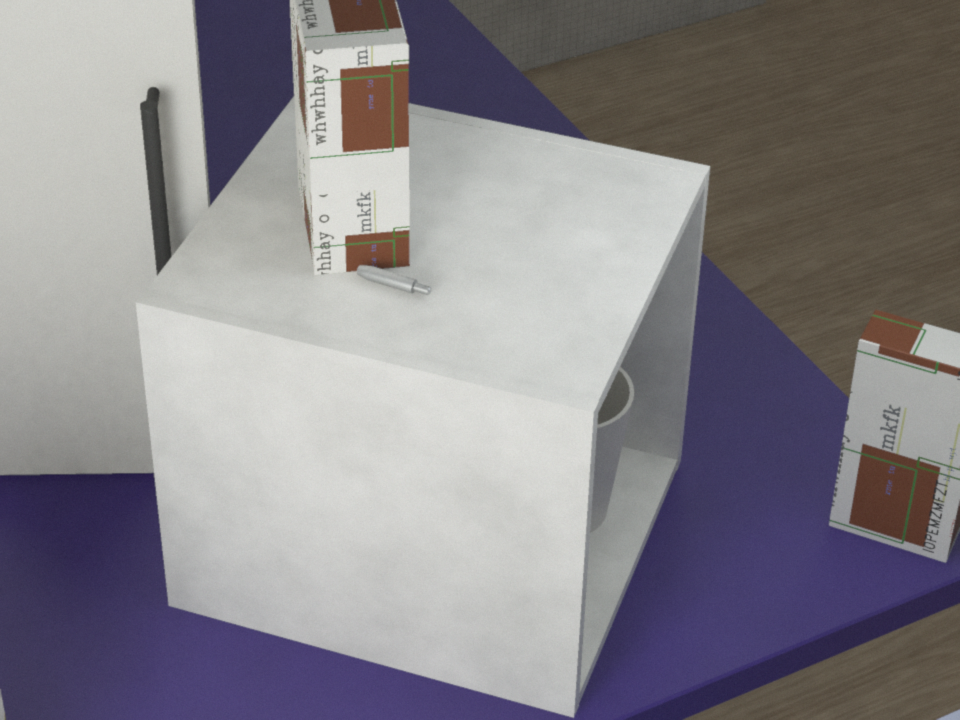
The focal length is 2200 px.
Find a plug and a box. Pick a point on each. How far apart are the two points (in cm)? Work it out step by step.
Plug: at (392, 280), depth: about 135.8 cm
Box: at (352, 132), depth: about 130.9 cm
Gap across the image: about 8.9 cm
Depth gap = 135.8 - 130.9 = 4.9 cm
Total distance = sqrt(gap across the image^2 + depth gap^2) = sqrt(8.9^2 + 4.9^2) = 10.2 cm
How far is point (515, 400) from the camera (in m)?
1.292
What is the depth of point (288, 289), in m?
1.362
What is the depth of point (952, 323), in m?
3.267
